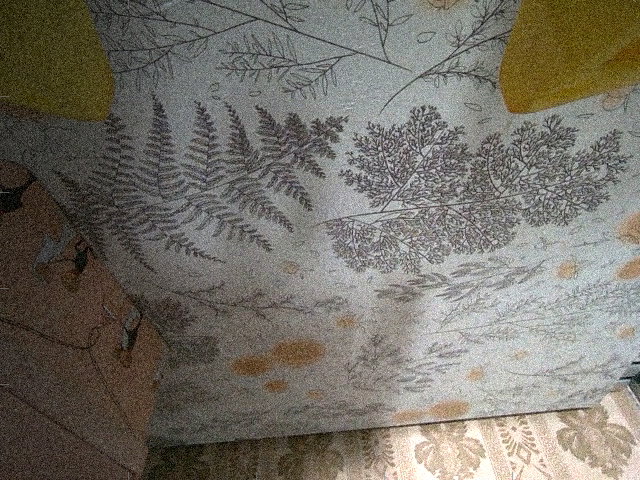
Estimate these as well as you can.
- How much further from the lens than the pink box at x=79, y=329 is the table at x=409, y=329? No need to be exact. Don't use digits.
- Three inches.
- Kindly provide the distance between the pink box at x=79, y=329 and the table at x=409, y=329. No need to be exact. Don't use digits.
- Eight inches.
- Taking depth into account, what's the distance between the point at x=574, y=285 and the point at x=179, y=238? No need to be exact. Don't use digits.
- Ten inches.
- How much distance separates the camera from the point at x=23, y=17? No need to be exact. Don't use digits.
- Three inches.
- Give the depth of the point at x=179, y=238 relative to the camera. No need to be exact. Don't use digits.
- Nine inches.
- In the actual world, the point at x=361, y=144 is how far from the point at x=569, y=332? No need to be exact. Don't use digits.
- Nine inches.
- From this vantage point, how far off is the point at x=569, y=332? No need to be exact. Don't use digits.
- Twelve inches.
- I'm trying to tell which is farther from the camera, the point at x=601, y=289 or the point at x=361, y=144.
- The point at x=601, y=289.
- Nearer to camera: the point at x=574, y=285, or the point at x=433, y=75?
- The point at x=433, y=75.
